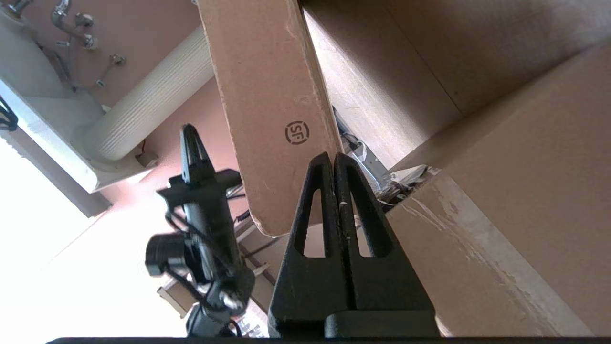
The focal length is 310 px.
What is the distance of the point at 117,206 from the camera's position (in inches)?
56.58

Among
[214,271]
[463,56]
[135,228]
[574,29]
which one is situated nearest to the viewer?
[574,29]

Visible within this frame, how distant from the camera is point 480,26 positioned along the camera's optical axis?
217 mm

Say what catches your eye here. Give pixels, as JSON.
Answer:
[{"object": "round logo", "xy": [297, 133]}]

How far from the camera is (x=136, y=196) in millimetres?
1436

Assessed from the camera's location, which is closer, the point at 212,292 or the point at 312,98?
the point at 312,98

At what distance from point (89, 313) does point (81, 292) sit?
0.356 ft

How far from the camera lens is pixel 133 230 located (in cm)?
144.5

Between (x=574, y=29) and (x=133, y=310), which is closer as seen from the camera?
(x=574, y=29)

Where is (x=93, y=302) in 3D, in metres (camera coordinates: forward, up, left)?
(1.460, -0.616, 1.015)

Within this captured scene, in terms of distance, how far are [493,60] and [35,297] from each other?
1.994 metres

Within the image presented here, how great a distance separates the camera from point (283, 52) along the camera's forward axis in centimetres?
17.6

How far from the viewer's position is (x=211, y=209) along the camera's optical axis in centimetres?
45.3

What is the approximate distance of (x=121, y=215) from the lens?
1.440m

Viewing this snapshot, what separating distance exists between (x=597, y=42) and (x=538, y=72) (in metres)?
0.042

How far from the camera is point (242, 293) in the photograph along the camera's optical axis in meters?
0.471

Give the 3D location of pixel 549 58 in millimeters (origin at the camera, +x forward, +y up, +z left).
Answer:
(189, 70, -150)

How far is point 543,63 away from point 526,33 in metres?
0.023
